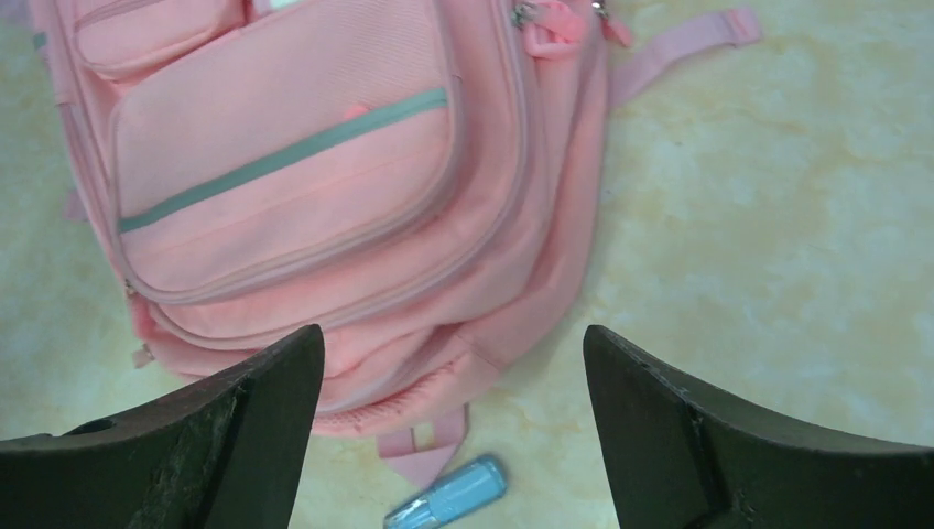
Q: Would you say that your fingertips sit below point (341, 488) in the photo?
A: No.
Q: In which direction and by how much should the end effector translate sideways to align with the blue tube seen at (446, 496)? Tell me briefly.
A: Maybe 9 millimeters to the left.
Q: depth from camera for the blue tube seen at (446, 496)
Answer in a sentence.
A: I'd say 296 millimeters.
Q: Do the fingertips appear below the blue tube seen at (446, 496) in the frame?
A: No.
